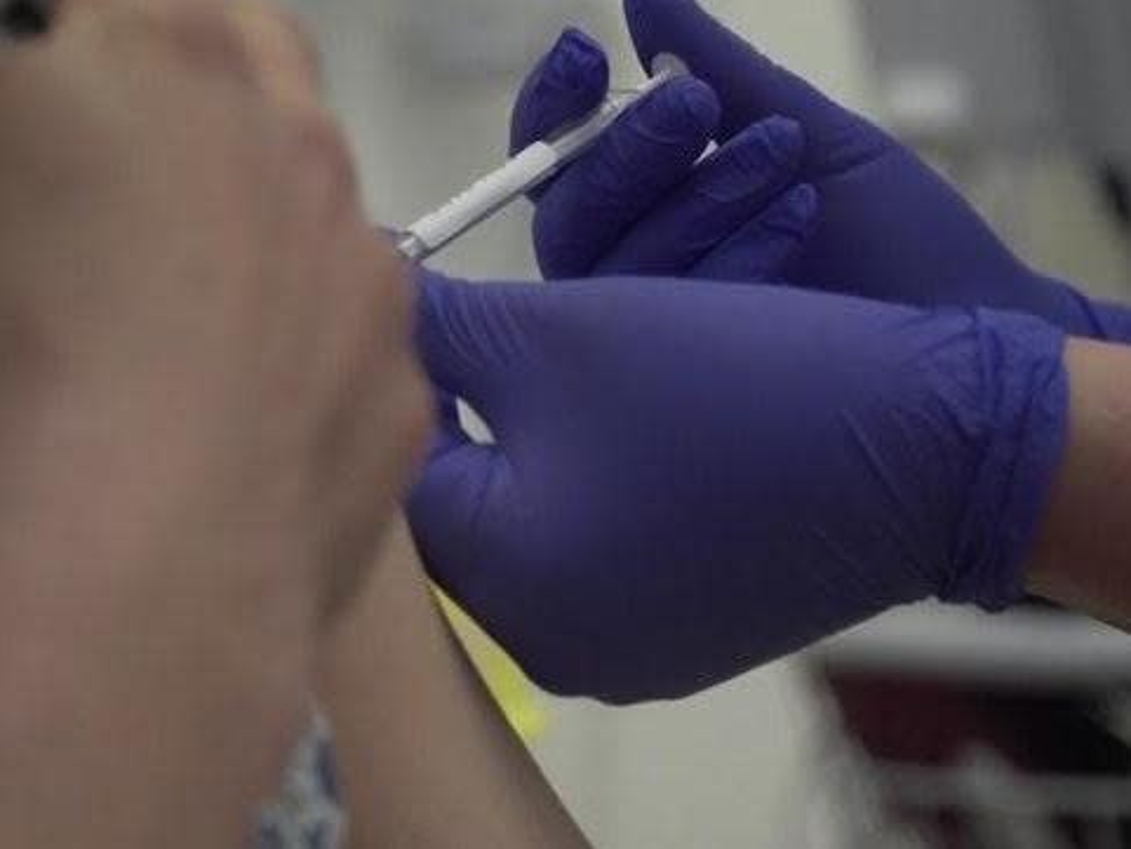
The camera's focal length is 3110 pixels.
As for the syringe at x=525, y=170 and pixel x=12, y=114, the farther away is the syringe at x=525, y=170.
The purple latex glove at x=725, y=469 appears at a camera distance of 0.707m.
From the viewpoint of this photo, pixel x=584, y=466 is 0.717m away.
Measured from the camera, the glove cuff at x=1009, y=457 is 0.709m away.
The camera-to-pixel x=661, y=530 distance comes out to 0.708m.
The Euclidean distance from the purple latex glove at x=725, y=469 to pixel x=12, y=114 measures 0.279m.
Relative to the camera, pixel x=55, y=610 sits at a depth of 0.453m.
